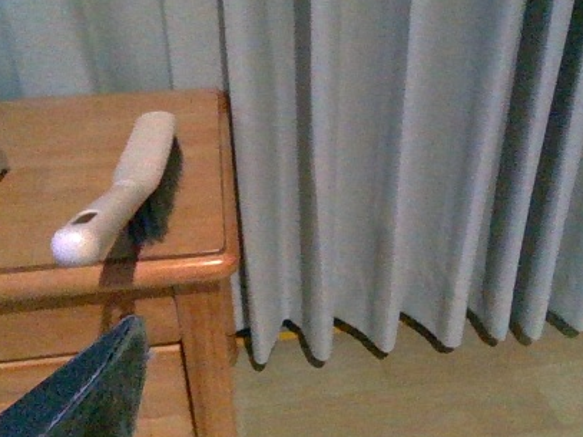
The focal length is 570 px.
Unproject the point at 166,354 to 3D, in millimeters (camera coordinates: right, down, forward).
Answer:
(-108, 119, 507)

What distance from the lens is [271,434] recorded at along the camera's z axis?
0.90m

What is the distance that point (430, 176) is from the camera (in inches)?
35.47

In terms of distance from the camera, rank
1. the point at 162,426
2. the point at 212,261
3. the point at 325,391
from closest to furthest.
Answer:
1. the point at 212,261
2. the point at 162,426
3. the point at 325,391

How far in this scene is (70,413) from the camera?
0.256 ft

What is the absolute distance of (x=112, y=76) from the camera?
2.608ft

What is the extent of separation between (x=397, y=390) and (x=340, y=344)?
0.14 meters

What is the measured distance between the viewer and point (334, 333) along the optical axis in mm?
1080

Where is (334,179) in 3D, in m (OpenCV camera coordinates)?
(0.065, -0.058, 0.855)

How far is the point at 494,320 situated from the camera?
1.02 m

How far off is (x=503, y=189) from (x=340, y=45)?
0.36 m

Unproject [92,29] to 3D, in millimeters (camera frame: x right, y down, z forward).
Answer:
(-259, -247, 756)

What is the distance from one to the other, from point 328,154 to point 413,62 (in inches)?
6.78

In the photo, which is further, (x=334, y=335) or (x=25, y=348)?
(x=334, y=335)

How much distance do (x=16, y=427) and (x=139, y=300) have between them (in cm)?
41.2

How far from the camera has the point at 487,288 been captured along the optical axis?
1.01 metres

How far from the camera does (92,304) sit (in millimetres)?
469

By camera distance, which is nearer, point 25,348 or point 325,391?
point 25,348

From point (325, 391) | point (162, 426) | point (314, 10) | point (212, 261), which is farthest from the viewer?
point (325, 391)

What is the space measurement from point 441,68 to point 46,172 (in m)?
0.54

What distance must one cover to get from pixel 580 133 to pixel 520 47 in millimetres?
166

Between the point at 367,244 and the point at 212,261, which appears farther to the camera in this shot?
the point at 367,244

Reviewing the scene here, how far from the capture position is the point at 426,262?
1.00 metres
